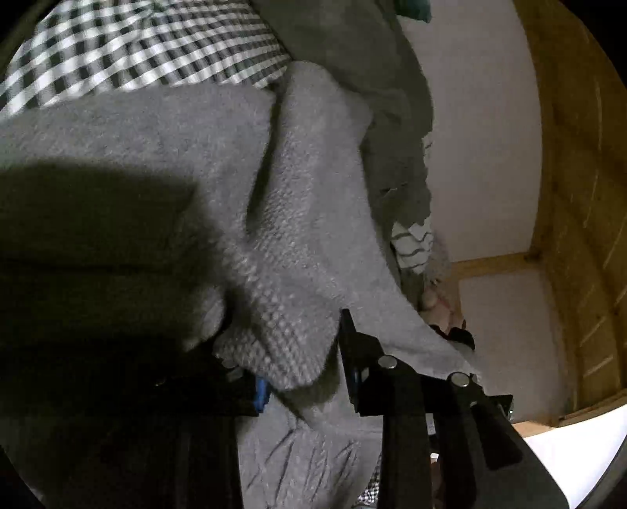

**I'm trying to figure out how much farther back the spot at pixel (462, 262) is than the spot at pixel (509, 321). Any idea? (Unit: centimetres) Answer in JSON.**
{"value_cm": 33.9}

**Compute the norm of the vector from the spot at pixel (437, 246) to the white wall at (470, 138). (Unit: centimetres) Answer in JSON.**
{"value_cm": 65.6}

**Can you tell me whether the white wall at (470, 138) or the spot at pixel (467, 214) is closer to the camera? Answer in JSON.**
{"value": "white wall at (470, 138)"}

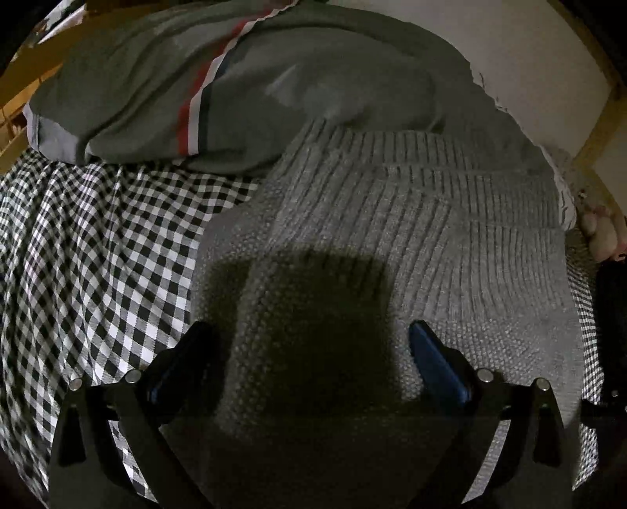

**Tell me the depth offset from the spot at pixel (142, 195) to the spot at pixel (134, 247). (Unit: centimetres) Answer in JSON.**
{"value_cm": -3.3}

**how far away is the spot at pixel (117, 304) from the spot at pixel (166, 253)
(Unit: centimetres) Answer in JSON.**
{"value_cm": 6.3}

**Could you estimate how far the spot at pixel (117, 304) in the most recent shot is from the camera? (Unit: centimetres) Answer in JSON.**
{"value_cm": 15.1}

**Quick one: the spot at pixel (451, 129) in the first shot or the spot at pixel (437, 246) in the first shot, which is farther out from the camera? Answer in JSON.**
{"value": "spot at pixel (437, 246) in the first shot"}

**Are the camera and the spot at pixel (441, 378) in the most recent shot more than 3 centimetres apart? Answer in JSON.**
{"value": true}

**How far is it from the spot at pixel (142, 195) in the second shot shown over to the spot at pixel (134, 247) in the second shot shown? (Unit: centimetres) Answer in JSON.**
{"value_cm": 7.2}

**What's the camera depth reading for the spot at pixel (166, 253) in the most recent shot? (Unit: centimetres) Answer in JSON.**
{"value_cm": 18.0}

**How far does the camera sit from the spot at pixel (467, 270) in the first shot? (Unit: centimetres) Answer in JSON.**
{"value_cm": 134.2}

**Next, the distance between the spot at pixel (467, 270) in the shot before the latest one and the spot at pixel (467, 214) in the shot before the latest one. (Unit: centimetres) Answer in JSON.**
{"value_cm": 44.5}

